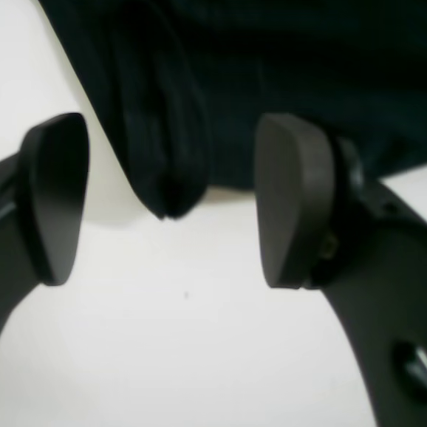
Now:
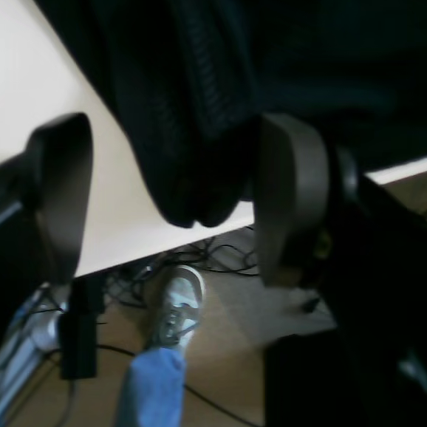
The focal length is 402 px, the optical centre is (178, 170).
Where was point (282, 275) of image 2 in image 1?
on the gripper
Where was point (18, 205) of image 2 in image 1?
on the gripper
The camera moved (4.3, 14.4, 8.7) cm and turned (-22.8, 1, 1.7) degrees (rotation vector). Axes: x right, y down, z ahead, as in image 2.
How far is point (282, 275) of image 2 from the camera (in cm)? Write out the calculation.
Match in image 1: it moves with the camera, so can't triangulate
Depth by eye: about 8.8 cm
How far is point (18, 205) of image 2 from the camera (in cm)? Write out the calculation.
Match in image 1: it moves with the camera, so can't triangulate
Depth by eye: about 8.1 cm
